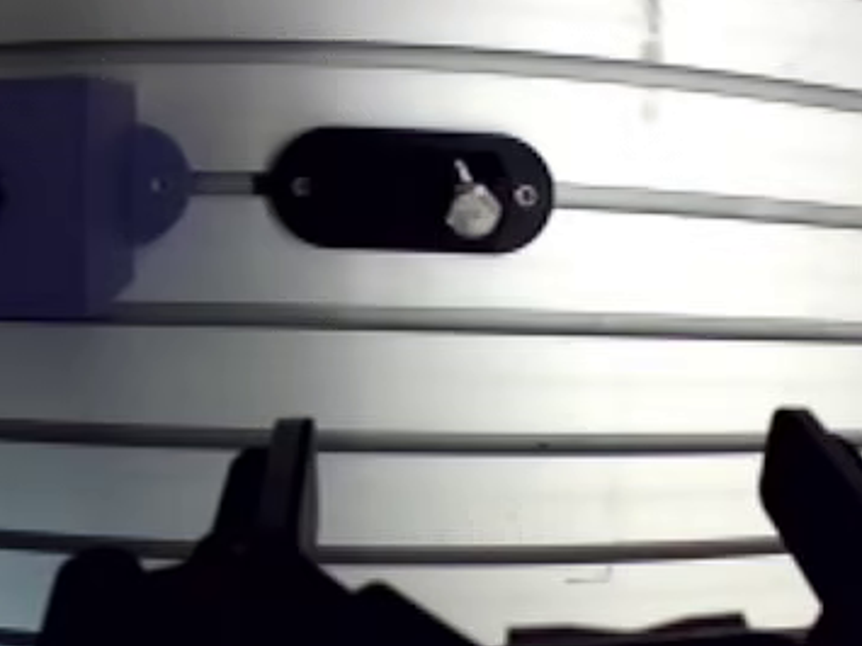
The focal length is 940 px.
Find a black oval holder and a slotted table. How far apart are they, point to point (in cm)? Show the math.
Black oval holder: pixel (409, 185), depth ≈ 33.7 cm
Slotted table: pixel (571, 377), depth ≈ 36.7 cm
Difference across the image ≈ 9.7 cm
Depth difference = 36.7 - 33.7 = 3.0 cm
Total distance = √(difference across the image² + depth difference²) = √(9.7² + 3.0²) = 10.2 cm
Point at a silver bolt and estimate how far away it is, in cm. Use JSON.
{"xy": [467, 210], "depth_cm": 29.7}
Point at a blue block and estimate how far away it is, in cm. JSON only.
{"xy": [1, 195], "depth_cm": 27.3}
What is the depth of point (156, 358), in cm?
35.7
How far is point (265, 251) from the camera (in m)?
0.350
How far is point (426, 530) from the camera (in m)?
0.378
